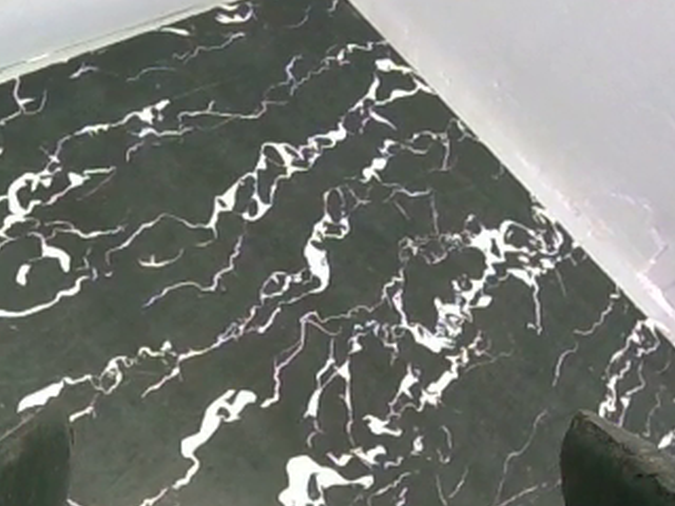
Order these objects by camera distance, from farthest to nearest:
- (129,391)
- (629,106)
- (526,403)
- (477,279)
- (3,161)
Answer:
1. (629,106)
2. (477,279)
3. (526,403)
4. (3,161)
5. (129,391)

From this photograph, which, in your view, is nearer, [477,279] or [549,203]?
[477,279]

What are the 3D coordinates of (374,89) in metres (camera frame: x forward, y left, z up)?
(0.615, -0.027, 0.117)

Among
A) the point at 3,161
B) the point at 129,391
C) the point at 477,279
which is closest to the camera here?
the point at 129,391

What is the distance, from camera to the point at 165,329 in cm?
40.0

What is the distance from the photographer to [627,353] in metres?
0.600

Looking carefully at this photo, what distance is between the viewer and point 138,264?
1.357ft

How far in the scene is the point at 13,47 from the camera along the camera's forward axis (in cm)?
45.1

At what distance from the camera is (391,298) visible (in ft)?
1.635

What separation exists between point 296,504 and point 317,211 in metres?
0.191

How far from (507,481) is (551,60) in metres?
0.329

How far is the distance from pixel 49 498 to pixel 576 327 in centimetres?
50.0

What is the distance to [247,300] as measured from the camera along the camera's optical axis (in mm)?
438

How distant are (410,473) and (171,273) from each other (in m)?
0.162

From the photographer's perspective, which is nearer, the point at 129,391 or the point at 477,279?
the point at 129,391

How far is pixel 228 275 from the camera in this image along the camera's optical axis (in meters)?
0.441

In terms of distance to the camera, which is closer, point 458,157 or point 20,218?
point 20,218

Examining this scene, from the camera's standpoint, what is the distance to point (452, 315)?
1.706 feet

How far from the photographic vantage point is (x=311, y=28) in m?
0.617

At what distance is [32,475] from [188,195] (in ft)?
1.119

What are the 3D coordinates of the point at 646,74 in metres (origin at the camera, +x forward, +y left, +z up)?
(0.606, -0.220, 0.126)

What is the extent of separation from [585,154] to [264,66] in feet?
0.850

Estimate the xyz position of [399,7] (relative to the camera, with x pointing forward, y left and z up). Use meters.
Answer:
(0.675, -0.049, 0.193)
